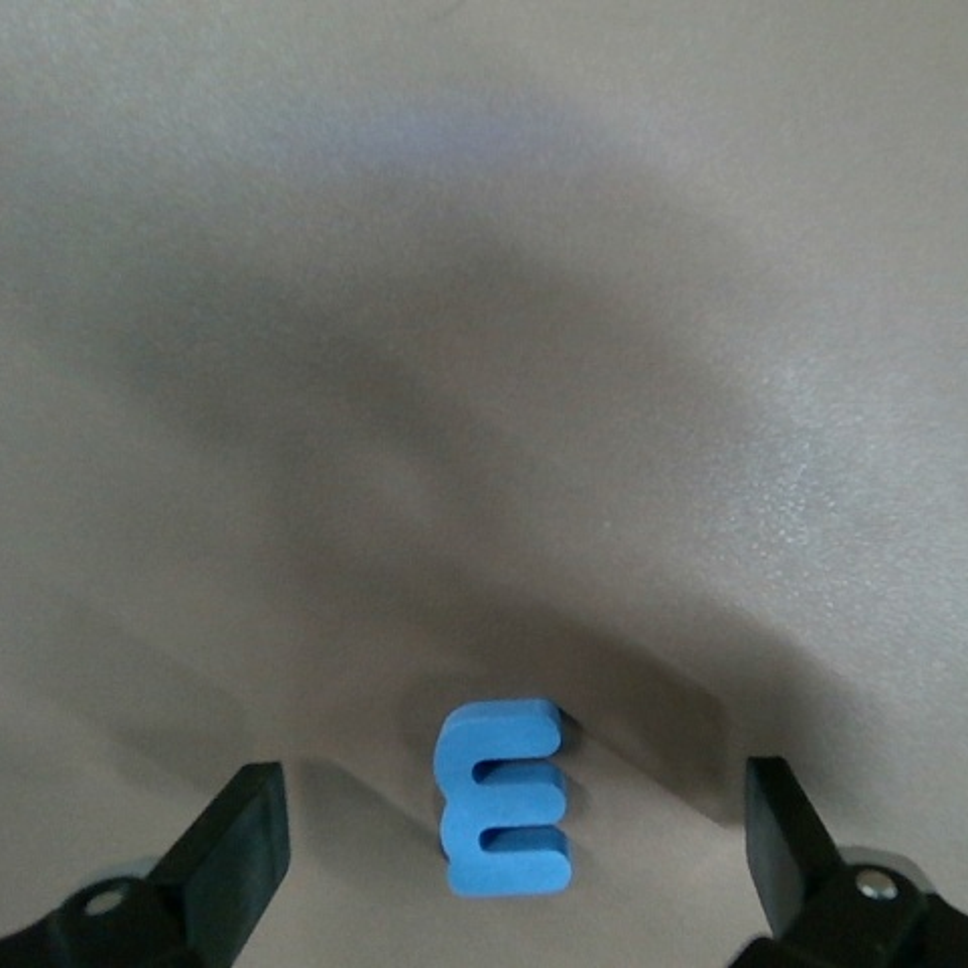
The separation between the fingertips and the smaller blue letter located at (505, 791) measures 2 centimetres.
